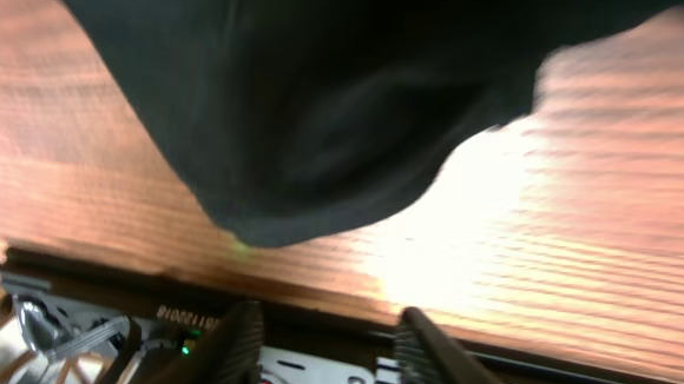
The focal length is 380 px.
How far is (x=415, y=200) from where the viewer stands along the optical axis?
14.8 cm

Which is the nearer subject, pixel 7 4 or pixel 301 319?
pixel 7 4

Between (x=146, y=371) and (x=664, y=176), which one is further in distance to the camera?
(x=146, y=371)

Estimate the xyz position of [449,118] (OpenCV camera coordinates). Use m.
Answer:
(0.032, -0.022, 0.116)

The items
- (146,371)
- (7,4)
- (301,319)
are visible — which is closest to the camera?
(7,4)

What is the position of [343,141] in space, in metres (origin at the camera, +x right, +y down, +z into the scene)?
(0.001, -0.017, 0.128)

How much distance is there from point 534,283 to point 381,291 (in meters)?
0.069

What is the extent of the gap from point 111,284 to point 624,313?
261 mm

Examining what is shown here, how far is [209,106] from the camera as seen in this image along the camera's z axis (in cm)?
13.1

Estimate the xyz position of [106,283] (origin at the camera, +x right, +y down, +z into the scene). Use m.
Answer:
(-0.136, 0.053, 0.218)

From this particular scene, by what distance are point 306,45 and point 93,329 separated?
0.241 m

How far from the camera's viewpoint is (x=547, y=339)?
18.9 cm

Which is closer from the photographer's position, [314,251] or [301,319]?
[314,251]

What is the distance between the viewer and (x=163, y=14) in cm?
11.7

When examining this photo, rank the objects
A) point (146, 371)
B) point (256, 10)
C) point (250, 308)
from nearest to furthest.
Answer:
point (250, 308) → point (256, 10) → point (146, 371)

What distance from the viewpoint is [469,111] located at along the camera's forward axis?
11.5cm

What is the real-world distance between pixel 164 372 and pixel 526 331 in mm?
179

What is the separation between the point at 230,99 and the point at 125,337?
0.189 meters

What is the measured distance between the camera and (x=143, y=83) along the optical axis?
0.136 metres

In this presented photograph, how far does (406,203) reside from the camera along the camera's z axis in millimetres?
146

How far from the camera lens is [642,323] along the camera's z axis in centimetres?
16.8

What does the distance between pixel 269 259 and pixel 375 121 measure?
0.105 m

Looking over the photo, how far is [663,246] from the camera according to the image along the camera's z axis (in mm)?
139
